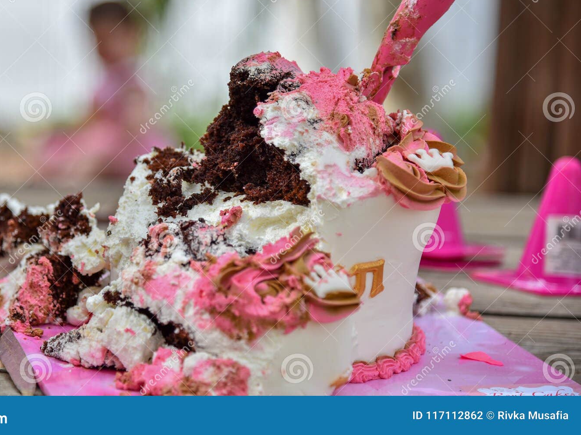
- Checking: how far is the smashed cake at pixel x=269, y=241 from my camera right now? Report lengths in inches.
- 18.7 inches, roughly.
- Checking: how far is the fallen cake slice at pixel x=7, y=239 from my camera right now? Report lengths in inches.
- 23.6 inches, roughly.
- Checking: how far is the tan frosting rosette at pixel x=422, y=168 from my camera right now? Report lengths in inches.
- 19.2 inches, roughly.
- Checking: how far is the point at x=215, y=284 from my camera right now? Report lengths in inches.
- 17.1 inches, roughly.
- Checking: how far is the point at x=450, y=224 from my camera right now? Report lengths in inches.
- 30.7 inches, roughly.
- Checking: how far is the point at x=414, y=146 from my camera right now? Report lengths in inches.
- 19.8 inches, roughly.
